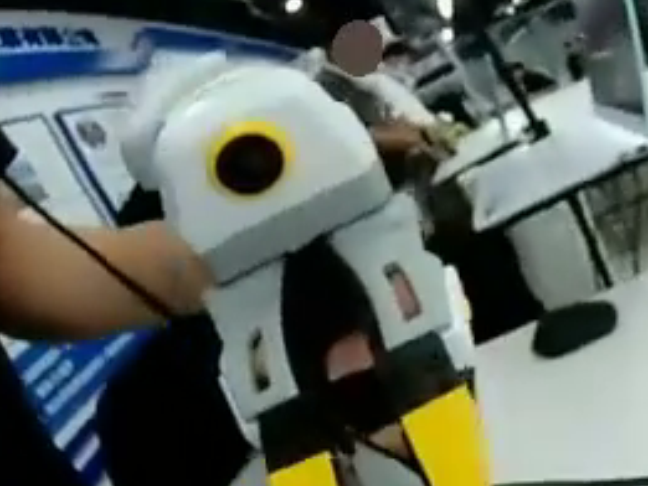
<question>does the point at (557, 370) sit further than 1 metre away from the lens
Return a boolean.</question>
<answer>False</answer>
<question>Give the depth of the point at (122, 313) relative to the camera. Give it in m. Tell me briefly.</question>
<answer>Around 0.346 metres.</answer>
<question>Is it the point at (572, 383) or the point at (430, 363) that's farther from the camera? Tell me briefly.</question>
<answer>The point at (572, 383) is the farther one.</answer>
<question>At what distance from the camera does the point at (184, 95) appear? Give it in m. Tell me briefly.</question>
<answer>Close to 0.191 metres.</answer>
<question>Please report the distance between the lens and the point at (261, 219). Give it in m. Tell me briefly.</question>
<answer>About 0.180 metres from the camera.</answer>
<question>Estimate, in the real 3D scene, the distance from the point at (122, 313) to the point at (572, 383). Give it in m. Tell me briefly.</question>
<answer>Roughly 0.401 metres in a straight line.</answer>
<question>What is the true 3D distance from the point at (261, 219) to the point at (557, 370)? Give it in m. Tell me briefly.</question>
<answer>Just about 0.421 metres.</answer>
